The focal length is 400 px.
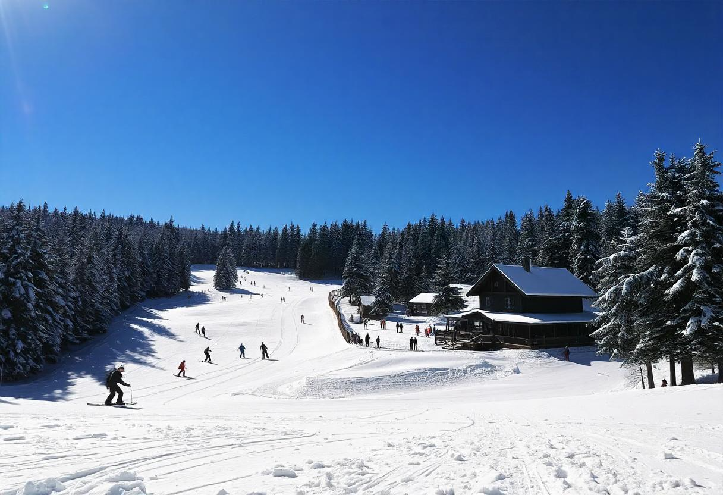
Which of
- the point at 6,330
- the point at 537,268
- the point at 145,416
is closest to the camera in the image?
the point at 145,416

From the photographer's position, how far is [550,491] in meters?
4.91

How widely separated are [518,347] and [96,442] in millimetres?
32149

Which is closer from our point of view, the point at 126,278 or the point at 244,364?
the point at 244,364

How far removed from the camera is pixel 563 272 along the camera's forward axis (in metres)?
42.8

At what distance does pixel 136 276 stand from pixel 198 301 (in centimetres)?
1116

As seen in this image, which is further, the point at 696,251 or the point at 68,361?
the point at 68,361

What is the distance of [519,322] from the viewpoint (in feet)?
110

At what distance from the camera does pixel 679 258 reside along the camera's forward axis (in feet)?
61.7

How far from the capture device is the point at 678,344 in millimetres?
19078

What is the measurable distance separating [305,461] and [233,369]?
25520 mm

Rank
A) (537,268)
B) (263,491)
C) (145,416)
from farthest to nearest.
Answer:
(537,268) → (145,416) → (263,491)

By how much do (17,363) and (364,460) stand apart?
3246 cm

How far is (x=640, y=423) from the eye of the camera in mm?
9234

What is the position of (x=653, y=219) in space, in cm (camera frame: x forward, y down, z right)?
(2080, -144, 1525)

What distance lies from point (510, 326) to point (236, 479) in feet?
117

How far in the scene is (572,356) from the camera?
1259 inches

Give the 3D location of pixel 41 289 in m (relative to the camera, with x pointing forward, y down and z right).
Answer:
(31.73, 3.34, -25.45)

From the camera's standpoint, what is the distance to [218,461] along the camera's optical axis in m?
5.87

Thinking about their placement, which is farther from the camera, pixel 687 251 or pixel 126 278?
pixel 126 278

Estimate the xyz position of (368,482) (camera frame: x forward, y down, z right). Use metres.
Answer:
(5.07, 2.99, 0.09)

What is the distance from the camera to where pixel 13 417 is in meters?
9.76

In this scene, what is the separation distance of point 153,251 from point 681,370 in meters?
83.4
